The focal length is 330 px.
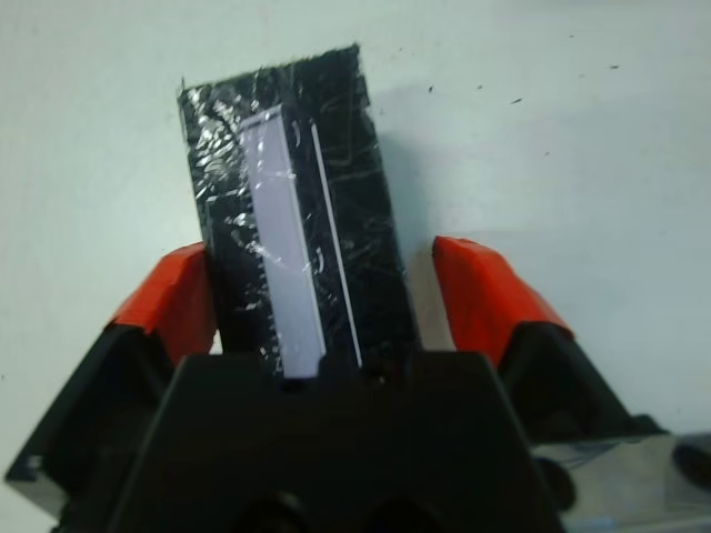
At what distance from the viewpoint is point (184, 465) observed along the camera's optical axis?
0.146ft

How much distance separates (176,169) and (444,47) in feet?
0.376

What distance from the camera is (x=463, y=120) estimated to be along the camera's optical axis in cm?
12.2

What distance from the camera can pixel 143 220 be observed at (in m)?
0.131

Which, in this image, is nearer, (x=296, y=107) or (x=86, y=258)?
(x=296, y=107)

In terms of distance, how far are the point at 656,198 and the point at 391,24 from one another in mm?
114

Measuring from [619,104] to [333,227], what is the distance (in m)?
0.114

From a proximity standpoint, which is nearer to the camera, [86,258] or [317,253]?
[317,253]

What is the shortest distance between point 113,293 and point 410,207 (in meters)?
0.117

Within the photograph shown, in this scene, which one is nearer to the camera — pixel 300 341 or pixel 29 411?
pixel 300 341

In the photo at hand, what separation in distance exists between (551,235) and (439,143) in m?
0.050

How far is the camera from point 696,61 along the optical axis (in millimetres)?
114

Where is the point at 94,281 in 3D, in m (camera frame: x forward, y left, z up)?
(0.131, 0.094, -0.001)

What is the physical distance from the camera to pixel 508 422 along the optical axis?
0.160 ft

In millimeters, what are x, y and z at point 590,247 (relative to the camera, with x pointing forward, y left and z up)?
(111, -85, 11)

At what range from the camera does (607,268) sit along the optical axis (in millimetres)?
109

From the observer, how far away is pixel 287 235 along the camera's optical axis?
9.4 cm

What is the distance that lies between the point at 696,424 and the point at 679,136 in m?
0.096

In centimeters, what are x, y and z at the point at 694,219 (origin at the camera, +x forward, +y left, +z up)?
(10.7, -12.0, 2.0)

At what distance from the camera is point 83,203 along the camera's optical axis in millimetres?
136

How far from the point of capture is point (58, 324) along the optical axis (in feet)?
0.424
